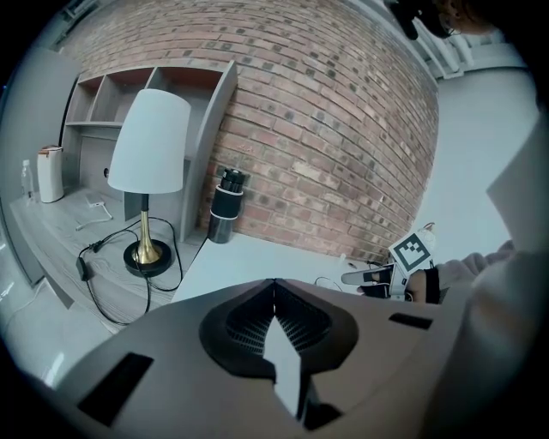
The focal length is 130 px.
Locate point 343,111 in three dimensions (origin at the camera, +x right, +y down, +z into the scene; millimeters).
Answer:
(298, -454, 417)

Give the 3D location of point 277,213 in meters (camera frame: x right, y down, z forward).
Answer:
(0.018, -0.025, 0.543)

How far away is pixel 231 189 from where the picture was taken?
0.37m

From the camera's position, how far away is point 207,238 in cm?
42.9

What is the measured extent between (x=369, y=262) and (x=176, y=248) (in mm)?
1057

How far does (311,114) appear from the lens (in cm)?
41.4

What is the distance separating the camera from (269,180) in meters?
0.49

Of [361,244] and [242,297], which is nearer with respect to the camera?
[242,297]

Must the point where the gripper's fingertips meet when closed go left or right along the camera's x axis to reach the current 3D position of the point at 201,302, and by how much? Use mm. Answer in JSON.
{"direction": "left", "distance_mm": 52}

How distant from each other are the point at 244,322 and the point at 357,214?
0.71 meters

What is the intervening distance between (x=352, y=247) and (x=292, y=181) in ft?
1.75

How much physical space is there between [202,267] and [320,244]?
0.54m

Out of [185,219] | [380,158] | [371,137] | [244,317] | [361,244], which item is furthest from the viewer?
[361,244]

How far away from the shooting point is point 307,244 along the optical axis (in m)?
0.62

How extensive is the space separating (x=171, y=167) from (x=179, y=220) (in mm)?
321

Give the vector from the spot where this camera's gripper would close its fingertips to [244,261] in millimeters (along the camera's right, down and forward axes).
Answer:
(-101, 86, 301)

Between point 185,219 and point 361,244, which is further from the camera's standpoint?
point 361,244

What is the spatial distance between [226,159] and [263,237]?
353 millimetres

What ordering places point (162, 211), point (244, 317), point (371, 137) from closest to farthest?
point (244, 317), point (162, 211), point (371, 137)

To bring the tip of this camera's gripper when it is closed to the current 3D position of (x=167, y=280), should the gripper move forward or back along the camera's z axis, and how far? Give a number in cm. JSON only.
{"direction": "forward", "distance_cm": 13.8}

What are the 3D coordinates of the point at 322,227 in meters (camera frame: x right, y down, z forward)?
(0.235, 0.042, 0.600)

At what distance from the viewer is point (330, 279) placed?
0.49m

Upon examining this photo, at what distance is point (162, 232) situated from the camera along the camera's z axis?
1.234 ft

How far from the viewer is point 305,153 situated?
0.47 meters

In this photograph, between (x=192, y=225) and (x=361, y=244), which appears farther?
(x=361, y=244)

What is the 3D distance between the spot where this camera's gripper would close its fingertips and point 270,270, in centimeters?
33.0

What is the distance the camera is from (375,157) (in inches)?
19.88
